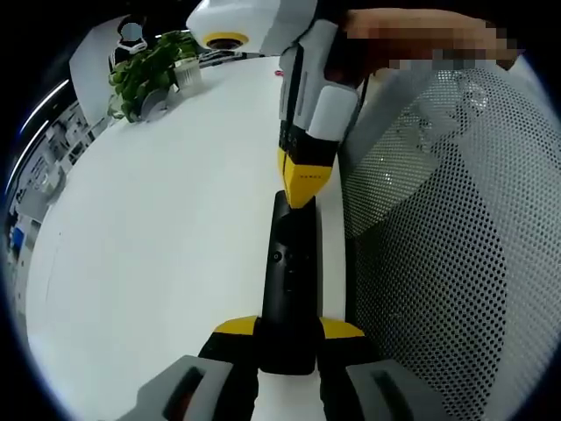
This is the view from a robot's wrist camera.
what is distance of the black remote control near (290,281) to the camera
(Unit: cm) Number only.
12.1
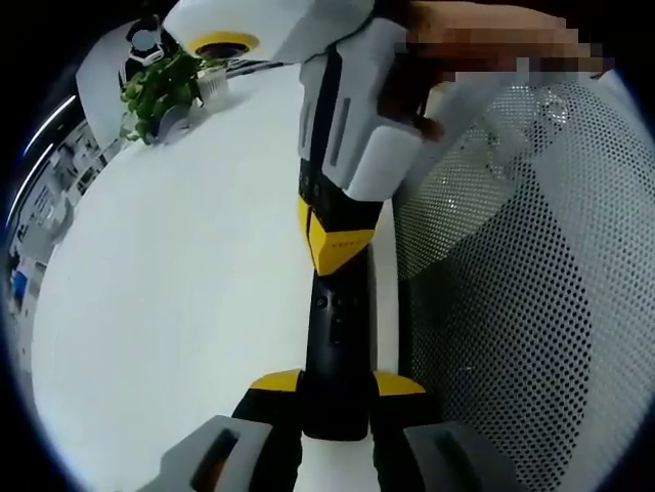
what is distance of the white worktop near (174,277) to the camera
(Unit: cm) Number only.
16.1
